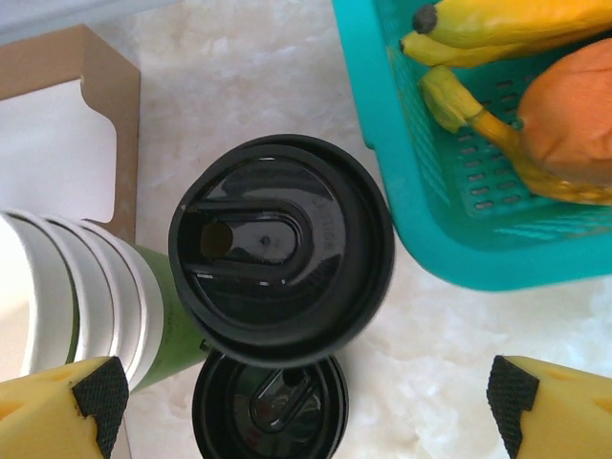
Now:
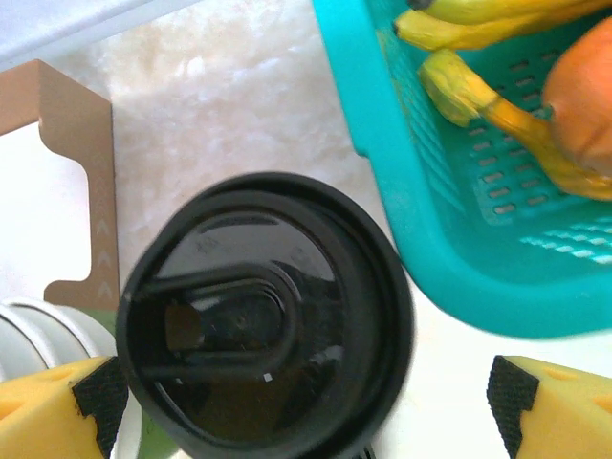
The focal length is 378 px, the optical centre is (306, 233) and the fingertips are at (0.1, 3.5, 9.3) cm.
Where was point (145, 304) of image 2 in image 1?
[194, 216]
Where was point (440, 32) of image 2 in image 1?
[438, 52]
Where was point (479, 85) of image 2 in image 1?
[468, 98]
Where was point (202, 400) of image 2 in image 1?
[224, 293]
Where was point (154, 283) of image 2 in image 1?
[203, 202]
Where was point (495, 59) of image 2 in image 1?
[483, 78]
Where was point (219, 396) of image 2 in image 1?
[238, 292]
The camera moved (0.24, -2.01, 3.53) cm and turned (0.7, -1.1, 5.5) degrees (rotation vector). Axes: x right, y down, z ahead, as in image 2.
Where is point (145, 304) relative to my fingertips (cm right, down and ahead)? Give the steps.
Match in image 1: (194, 216)
Lens distortion: small
Without the rotation = (194, 216) rotated by (-0.7, 1.1, -5.5) degrees = (201, 231)
Parallax in y = 231 - 304 = -73 px
Pixels from centre = 231 - 233 = -2 px
Depth = (focal length * move down - pixels from centre * move ahead) / parallax = (378 * (-2.01) - (-2) * 3.53) / (-73) = (-759.78 - (-7.06)) / (-73) = -752.72 / (-73) = 10.3 cm
Right of the camera = (x - centre x) * depth / focal length = (145 - 306) * 10.3 / 378 = -4.4 cm
Down from the camera = (y - centre y) * depth / focal length = (304 - 233) * 10.3 / 378 = 1.9 cm
From the fingertips = (right, down, depth) - fingertips = (-4.4, 1.9, 10.3) - (0.1, 3.5, 9.3) = (-4.5, -1.6, 1.0) cm
Between the fingers? no
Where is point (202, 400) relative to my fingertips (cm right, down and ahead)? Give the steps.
Match in image 1: (224, 293)
Lens distortion: small
Without the rotation = (224, 293) rotated by (-0.7, 1.1, -5.5) degrees = (238, 305)
Parallax in y = 305 - 400 = -95 px
Pixels from centre = 305 - 233 = 72 px
Depth = (focal length * move down - pixels from centre * move ahead) / parallax = (378 * (-2.01) - 72 * 3.53) / (-95) = (-759.78 - 254.16) / (-95) = -1013.94 / (-95) = 10.7 cm
Right of the camera = (x - centre x) * depth / focal length = (202 - 306) * 10.7 / 378 = -2.9 cm
Down from the camera = (y - centre y) * depth / focal length = (400 - 233) * 10.7 / 378 = 4.7 cm
From the fingertips = (right, down, depth) - fingertips = (-2.9, 4.7, 10.7) - (0.1, 3.5, 9.3) = (-3.0, 1.2, 1.4) cm
Between the fingers? maybe
